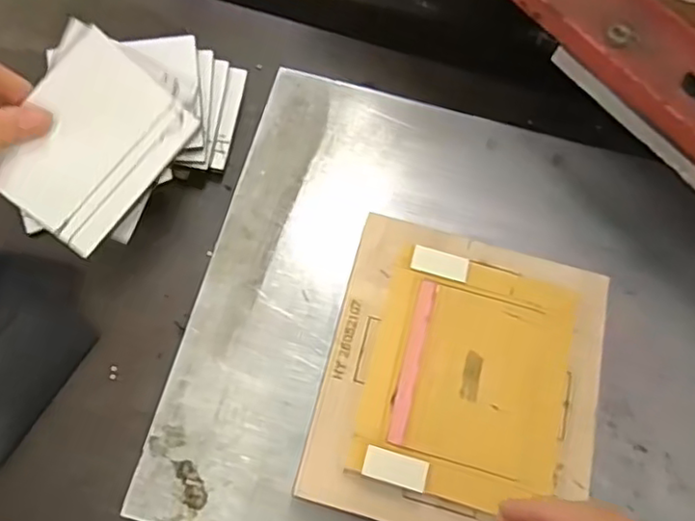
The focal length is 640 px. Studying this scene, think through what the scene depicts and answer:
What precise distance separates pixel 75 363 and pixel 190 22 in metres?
0.326

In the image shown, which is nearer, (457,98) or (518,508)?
(518,508)

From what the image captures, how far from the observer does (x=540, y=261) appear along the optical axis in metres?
0.420

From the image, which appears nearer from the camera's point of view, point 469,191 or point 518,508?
point 518,508

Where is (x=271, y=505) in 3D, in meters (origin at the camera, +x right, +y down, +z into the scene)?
(-0.044, 0.138, 0.364)

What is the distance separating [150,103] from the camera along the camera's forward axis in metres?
0.382

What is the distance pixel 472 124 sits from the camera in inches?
18.74

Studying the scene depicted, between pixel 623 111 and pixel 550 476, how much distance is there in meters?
0.221

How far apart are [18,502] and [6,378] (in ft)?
0.246

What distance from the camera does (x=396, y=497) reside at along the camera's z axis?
14.03 inches

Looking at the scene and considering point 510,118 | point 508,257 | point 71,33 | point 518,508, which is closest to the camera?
point 518,508

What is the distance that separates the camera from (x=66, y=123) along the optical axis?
366 mm

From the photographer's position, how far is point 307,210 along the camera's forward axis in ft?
1.429

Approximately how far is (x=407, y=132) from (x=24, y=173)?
0.258 metres

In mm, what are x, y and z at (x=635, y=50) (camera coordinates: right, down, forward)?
(171, -126, 390)

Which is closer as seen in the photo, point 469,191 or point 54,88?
point 54,88

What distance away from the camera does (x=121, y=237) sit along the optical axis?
395 mm

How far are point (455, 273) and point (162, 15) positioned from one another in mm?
370

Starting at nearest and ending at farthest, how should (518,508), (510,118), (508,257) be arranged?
(518,508) → (508,257) → (510,118)

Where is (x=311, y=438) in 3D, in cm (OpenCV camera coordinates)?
(-2.1, 10.1, 36.6)

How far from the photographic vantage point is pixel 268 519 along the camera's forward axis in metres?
0.362

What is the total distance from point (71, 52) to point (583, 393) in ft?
1.172

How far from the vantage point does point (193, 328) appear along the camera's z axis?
39.8 centimetres
